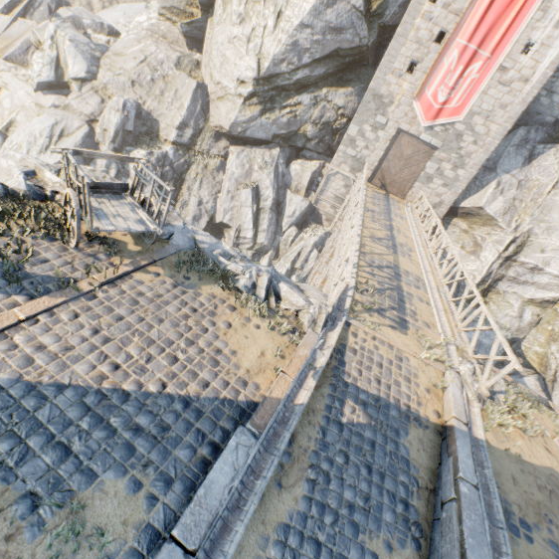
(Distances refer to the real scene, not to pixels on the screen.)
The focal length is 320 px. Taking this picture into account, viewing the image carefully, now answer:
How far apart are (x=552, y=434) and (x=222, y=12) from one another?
29647mm

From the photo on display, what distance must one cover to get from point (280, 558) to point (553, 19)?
26786 mm

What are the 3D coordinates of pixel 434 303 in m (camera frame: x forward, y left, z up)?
(11.26, -5.31, -0.83)

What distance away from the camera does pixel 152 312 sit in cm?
610

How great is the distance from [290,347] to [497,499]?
14.9 ft

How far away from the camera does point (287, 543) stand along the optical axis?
4824 millimetres

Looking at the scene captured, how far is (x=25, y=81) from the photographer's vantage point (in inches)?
917

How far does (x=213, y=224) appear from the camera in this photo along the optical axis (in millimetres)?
25326

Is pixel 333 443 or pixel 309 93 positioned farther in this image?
pixel 309 93

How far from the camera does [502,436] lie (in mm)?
7506

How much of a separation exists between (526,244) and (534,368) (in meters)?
7.93

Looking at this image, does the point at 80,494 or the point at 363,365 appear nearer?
the point at 80,494

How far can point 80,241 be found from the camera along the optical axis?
244 inches

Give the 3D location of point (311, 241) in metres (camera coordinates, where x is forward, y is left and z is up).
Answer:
(24.71, -2.43, 2.98)

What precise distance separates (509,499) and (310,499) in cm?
386

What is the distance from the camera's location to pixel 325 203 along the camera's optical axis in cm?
2540

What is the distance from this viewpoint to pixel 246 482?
4.41 metres

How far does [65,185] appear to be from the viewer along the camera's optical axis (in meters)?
7.39

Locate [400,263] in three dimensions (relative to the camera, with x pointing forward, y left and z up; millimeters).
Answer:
(13340, -4935, 687)

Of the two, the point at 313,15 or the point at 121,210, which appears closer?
the point at 121,210

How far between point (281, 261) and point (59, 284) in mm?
19801

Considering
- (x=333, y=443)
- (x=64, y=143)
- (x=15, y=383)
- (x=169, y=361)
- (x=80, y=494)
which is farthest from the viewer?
(x=64, y=143)

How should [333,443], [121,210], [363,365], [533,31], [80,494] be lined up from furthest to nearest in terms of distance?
[533,31] > [363,365] > [121,210] > [333,443] > [80,494]
